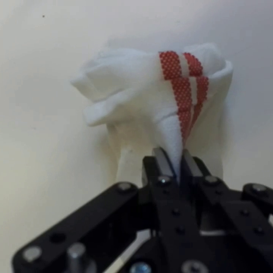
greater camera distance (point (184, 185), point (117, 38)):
point (117, 38)
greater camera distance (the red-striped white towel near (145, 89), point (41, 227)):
point (41, 227)
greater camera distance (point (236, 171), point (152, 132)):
point (236, 171)
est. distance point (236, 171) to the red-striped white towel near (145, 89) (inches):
6.0
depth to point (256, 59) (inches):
9.2
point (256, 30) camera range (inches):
8.9
